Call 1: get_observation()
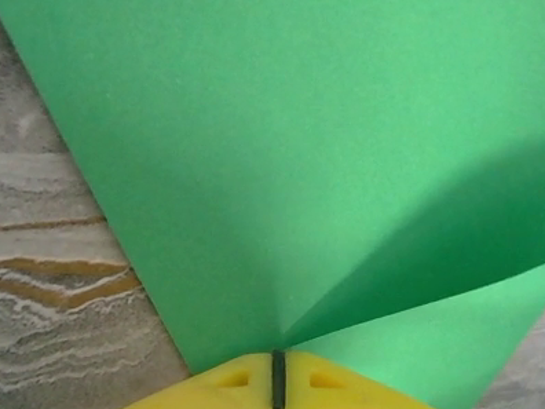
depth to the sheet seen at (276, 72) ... 7.8 centimetres
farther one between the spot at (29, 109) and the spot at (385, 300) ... the spot at (385, 300)
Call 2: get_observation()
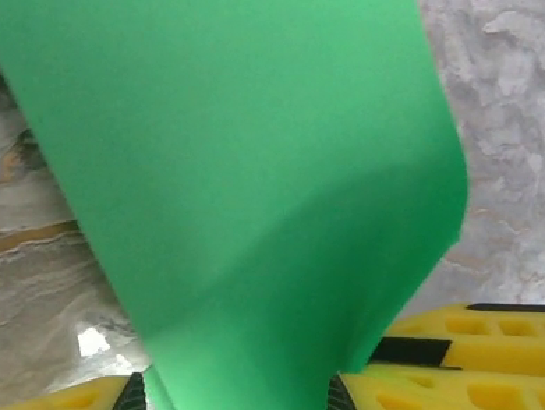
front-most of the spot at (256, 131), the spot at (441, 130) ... the spot at (256, 131)
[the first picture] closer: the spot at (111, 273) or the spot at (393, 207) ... the spot at (111, 273)
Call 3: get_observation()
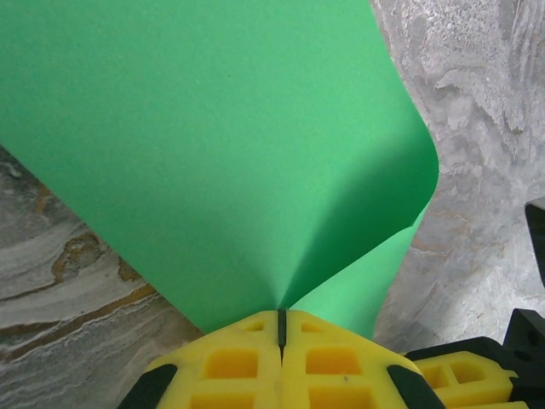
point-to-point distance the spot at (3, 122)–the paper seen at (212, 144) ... 4.1 centimetres
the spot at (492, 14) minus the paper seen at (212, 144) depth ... 7.1 centimetres
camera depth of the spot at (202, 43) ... 7.8 centimetres
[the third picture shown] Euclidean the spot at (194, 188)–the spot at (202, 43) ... 3.5 centimetres
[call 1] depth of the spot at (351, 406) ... 7.3 centimetres
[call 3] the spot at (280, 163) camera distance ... 10.0 centimetres
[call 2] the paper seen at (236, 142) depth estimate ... 9.8 centimetres
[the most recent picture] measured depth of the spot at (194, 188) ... 8.3 centimetres
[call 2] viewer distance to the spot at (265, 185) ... 10.5 centimetres
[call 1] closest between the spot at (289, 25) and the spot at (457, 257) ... the spot at (289, 25)
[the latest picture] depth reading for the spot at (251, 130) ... 9.2 centimetres
